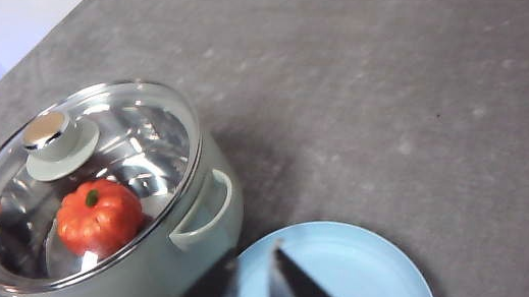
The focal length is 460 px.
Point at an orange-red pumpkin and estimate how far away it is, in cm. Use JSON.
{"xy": [98, 216], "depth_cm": 42.7}
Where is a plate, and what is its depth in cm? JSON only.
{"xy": [359, 284], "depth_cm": 41.9}
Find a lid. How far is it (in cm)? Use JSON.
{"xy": [141, 131], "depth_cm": 50.5}
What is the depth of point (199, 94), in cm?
67.7
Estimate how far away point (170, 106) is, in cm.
45.9
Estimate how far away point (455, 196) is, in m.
0.451
